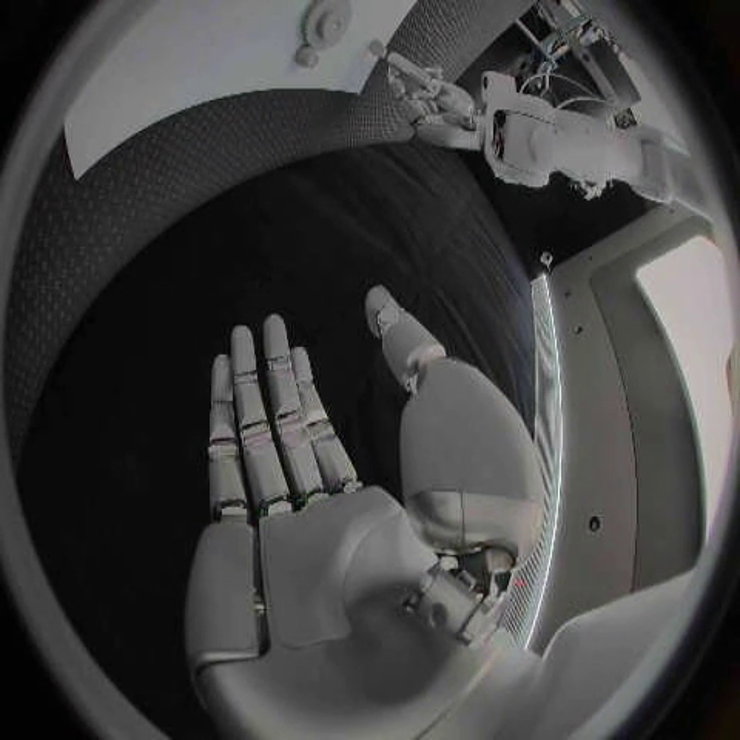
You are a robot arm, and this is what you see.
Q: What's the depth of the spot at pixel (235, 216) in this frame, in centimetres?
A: 22.0cm
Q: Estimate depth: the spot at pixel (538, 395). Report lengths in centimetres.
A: 157.0cm
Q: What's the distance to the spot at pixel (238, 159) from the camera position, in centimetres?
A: 18.2cm
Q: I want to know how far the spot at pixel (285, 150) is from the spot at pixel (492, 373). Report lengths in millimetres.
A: 1211mm
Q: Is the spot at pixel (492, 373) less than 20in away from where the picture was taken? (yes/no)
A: no
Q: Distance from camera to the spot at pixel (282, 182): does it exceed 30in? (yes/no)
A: no
